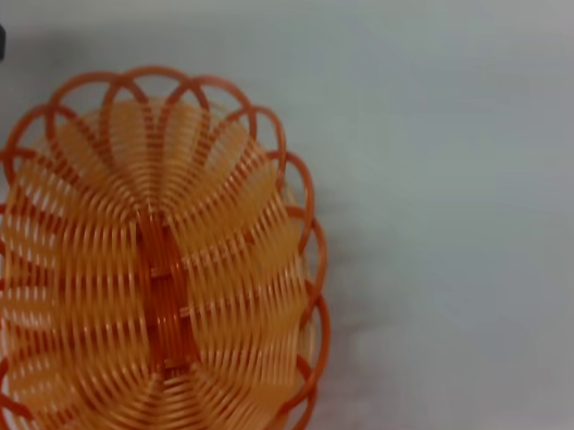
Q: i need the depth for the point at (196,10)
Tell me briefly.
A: Looks like 14.5 inches.
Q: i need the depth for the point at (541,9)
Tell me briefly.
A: Looks like 14.8 inches.
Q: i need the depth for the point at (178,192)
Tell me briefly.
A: Looks like 11.4 inches.
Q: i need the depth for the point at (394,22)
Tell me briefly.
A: Looks like 14.5 inches.
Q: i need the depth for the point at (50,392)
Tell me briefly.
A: Looks like 9.0 inches.
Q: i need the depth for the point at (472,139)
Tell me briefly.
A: Looks like 12.7 inches.
